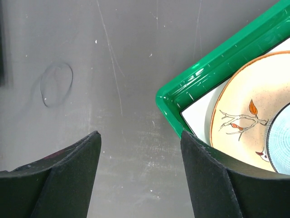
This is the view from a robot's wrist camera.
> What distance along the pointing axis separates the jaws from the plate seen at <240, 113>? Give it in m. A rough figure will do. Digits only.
0.08
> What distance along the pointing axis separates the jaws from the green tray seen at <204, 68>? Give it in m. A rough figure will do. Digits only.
0.12
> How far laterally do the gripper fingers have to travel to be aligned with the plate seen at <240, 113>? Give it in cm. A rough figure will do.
right: 14
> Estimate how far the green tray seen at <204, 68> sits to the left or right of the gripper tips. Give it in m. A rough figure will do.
right: 0.09
